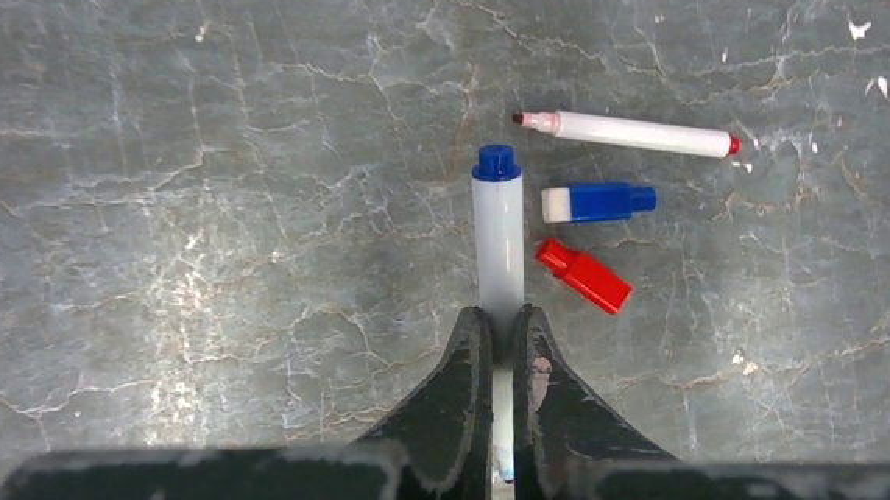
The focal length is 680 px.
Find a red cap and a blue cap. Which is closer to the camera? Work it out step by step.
Red cap: pixel (571, 265), depth ≈ 22.9 cm
Blue cap: pixel (497, 169), depth ≈ 12.6 cm
Comparison: 12.6 < 22.9
Answer: blue cap
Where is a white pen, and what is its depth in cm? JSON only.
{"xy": [608, 130], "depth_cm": 23.5}
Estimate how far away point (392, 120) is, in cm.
22.1
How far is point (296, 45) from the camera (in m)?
0.212
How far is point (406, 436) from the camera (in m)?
0.080
